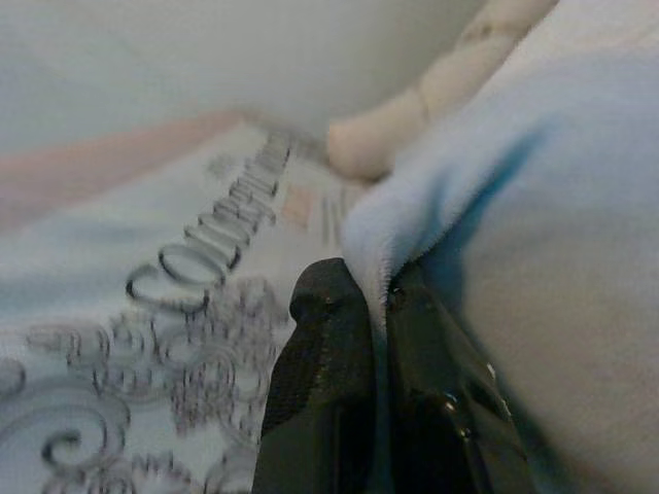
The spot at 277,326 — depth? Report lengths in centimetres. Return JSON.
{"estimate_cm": 33.5}
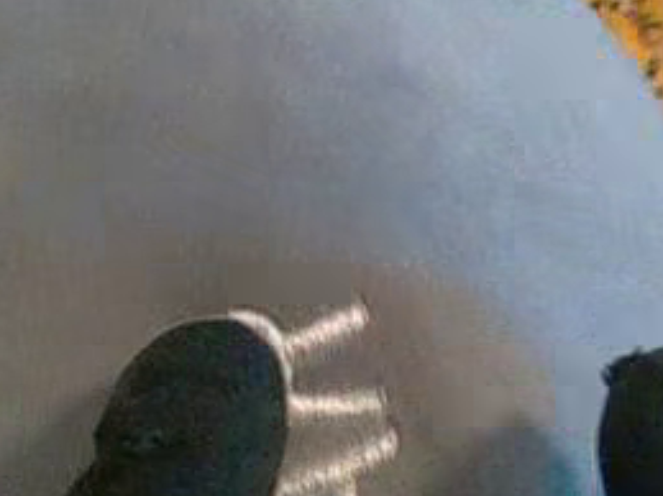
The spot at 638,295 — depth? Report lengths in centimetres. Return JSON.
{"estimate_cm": 15.1}
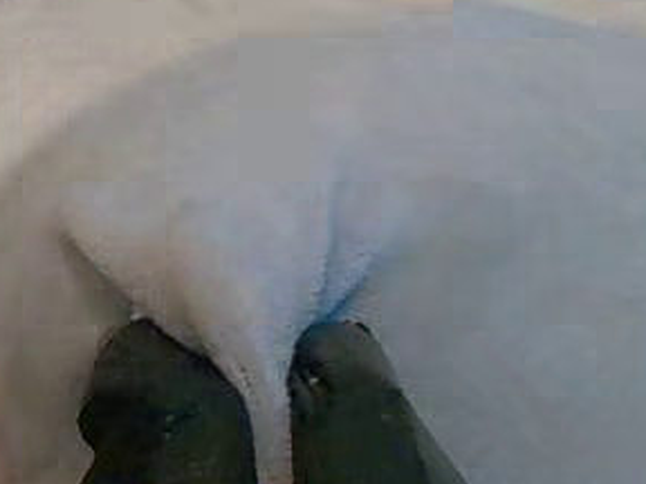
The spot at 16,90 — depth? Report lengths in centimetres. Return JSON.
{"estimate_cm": 79.7}
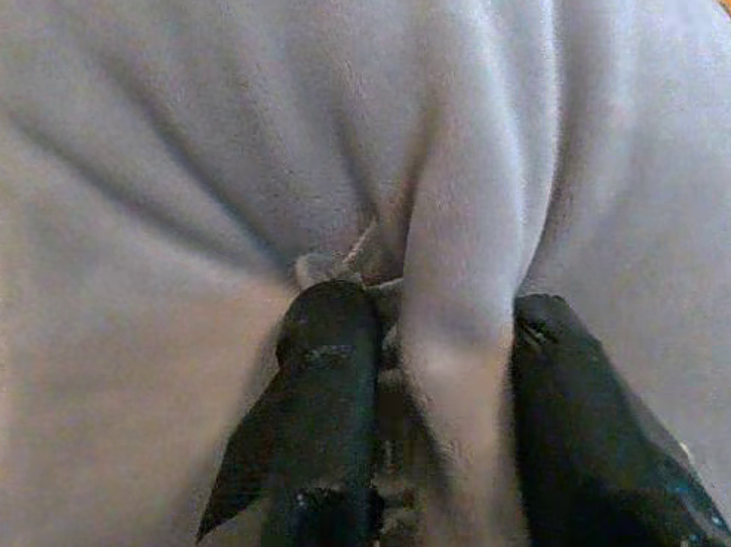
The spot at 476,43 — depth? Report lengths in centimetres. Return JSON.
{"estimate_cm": 8.7}
